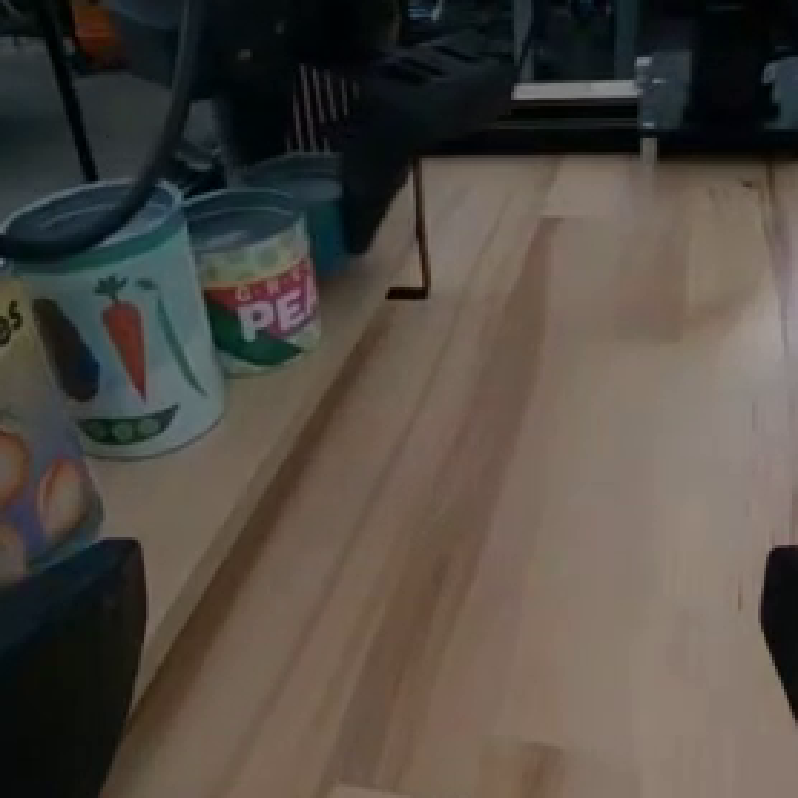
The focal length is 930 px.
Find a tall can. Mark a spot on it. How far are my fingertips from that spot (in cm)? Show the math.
Where the fingertips would meet: at (476, 596), depth ≈ 11.0 cm
Tall can: at (248, 228), depth ≈ 37.4 cm
Ahead = object depth - fingertip depth = 37.4 - 11.0 = 26.4 cm
Right of the fingertips ≈ -6.7 cm
Down from the fingertips ≈ -10.2 cm
Straight-line distance = √(ahead² + right² + down²) = √(26.4² + (-6.7)² + (-10.2)²) = 29.1 cm
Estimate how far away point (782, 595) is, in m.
0.105
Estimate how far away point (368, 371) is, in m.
0.466
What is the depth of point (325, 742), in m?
0.288
